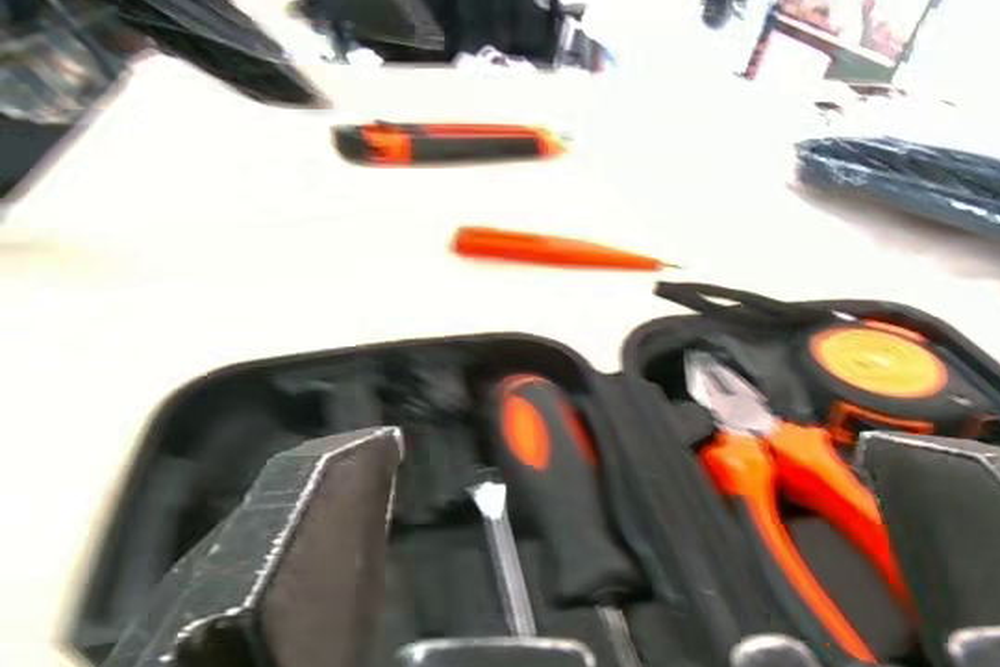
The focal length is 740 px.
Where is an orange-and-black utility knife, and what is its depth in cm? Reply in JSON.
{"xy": [363, 143], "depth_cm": 44.7}
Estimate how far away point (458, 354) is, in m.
0.258
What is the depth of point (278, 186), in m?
0.415
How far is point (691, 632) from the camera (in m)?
0.181
